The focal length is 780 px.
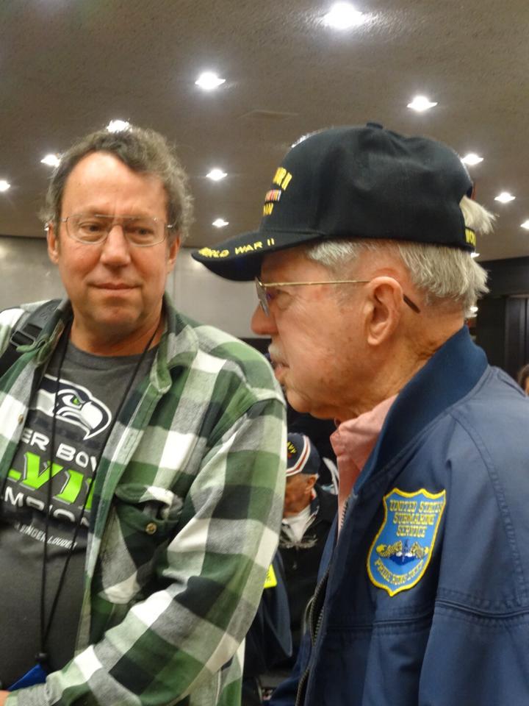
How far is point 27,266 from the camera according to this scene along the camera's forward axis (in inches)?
542

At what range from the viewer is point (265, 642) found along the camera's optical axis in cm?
307

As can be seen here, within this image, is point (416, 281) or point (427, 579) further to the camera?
point (416, 281)

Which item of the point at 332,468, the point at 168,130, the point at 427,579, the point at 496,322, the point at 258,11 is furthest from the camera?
the point at 496,322

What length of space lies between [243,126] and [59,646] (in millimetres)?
6943

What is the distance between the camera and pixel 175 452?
1645mm

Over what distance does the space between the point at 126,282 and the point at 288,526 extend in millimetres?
2150

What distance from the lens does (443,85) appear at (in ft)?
22.0

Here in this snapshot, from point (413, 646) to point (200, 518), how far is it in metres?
0.73

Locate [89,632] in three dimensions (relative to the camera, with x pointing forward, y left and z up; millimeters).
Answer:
(1590, 355, -566)

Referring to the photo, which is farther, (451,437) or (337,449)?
(337,449)

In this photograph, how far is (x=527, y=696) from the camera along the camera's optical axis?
0.80 meters

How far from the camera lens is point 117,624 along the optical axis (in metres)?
1.59

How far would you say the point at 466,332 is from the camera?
1.15 metres

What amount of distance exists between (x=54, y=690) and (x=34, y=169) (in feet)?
29.0

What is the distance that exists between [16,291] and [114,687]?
1304cm

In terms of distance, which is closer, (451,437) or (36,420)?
(451,437)

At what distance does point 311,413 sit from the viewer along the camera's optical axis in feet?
4.17

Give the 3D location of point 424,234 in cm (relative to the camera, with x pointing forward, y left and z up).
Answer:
(109, -22, 16)

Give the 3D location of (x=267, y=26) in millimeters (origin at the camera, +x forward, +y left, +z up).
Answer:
(5617, -24, 2333)

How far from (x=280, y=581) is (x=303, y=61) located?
4452 millimetres

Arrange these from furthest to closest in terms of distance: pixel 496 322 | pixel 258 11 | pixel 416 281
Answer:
pixel 496 322
pixel 258 11
pixel 416 281

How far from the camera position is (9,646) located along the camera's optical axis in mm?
1633
